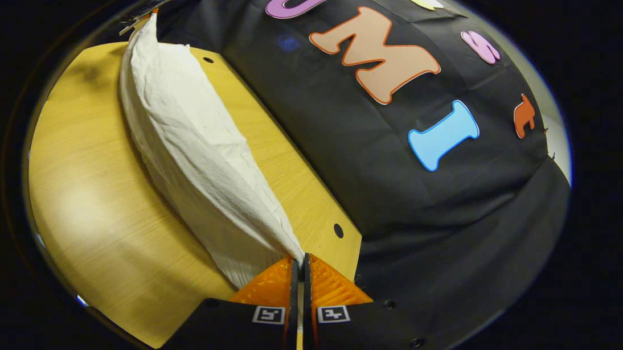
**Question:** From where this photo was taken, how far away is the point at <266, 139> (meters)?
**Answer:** About 0.515 meters.

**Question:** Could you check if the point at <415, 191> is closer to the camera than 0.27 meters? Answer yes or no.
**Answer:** No.

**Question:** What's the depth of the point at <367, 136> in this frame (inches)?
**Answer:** About 21.4 inches.

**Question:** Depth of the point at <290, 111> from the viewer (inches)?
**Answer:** About 22.6 inches.

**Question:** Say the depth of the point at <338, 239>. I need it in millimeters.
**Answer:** About 560 millimeters.

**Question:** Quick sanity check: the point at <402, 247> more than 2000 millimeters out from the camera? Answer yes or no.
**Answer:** No.

